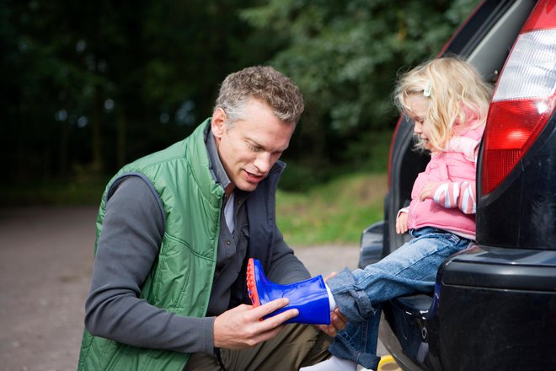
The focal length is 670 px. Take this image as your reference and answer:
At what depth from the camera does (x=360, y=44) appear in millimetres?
10633

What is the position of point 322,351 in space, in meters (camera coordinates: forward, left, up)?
(2.72, -0.18, -0.67)

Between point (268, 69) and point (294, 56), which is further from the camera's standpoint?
point (294, 56)

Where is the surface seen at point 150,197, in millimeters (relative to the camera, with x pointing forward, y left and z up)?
(2221, 425, -41)

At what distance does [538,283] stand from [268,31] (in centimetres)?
1812

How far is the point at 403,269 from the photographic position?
2301 millimetres

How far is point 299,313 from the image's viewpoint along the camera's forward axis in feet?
7.15

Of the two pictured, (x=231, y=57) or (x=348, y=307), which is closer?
(x=348, y=307)

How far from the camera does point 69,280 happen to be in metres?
6.79

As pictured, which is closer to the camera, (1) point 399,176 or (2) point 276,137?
(2) point 276,137

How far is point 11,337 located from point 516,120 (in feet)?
12.9

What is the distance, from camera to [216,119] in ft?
8.08

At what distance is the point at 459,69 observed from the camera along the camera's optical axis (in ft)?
8.84

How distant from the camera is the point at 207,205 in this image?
231cm

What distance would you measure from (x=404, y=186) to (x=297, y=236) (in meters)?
5.94

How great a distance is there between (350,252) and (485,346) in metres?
5.90

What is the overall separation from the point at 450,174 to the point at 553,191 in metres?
0.78

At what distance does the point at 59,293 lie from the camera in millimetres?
6129

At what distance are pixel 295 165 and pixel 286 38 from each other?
11.8ft

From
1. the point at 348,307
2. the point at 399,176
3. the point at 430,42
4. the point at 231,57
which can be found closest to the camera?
the point at 348,307

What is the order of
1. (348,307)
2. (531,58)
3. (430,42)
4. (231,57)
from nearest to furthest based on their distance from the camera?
(531,58)
(348,307)
(430,42)
(231,57)

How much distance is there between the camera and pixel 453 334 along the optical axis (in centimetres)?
185

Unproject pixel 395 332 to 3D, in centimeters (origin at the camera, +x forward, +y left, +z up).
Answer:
(228, -40, -50)
